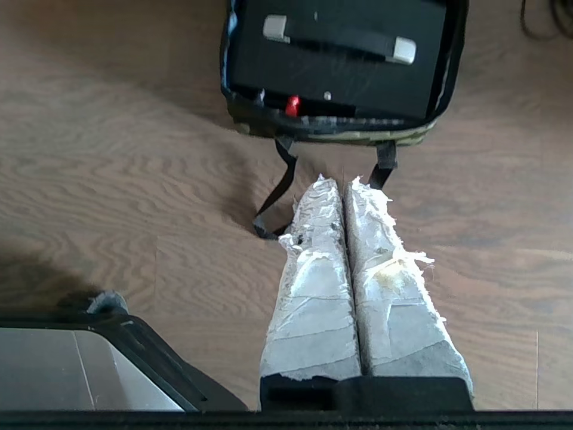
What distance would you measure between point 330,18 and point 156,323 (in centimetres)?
52.4

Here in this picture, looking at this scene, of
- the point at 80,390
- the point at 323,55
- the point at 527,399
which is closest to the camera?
the point at 80,390

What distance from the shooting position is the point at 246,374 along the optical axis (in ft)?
2.023

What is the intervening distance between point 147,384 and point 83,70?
21.27 inches

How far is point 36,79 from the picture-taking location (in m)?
0.672

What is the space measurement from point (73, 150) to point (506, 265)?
730 mm

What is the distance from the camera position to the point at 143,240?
0.640 meters

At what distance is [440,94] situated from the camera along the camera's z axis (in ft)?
1.493

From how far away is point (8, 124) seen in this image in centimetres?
67.1

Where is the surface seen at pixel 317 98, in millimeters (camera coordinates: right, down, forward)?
(40, -148, 486)

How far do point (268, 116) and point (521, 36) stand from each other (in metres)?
0.462

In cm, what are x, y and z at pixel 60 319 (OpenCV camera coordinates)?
(-22.7, 10.5, 39.6)

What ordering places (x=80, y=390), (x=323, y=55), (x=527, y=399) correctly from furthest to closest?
(x=527, y=399) → (x=323, y=55) → (x=80, y=390)

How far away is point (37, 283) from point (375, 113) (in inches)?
23.59

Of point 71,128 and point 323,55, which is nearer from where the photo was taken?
point 323,55

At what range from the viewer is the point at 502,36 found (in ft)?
2.000

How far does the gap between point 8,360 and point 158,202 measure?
0.310 m

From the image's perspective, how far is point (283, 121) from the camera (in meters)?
0.477

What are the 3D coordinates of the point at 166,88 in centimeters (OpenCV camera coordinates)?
(-20.0, -21.1, 65.2)

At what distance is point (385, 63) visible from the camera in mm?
479

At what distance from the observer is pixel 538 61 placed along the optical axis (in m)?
0.603

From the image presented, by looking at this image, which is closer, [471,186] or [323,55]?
[323,55]
